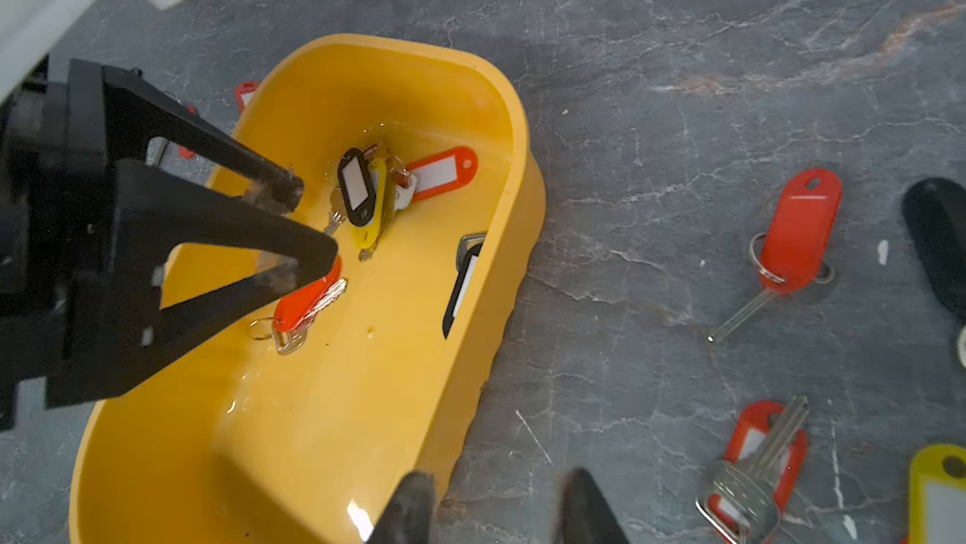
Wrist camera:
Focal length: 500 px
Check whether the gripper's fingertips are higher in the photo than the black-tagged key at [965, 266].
no
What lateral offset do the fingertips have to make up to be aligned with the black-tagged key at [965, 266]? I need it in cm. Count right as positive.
16.1
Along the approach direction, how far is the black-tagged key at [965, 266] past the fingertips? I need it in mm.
82
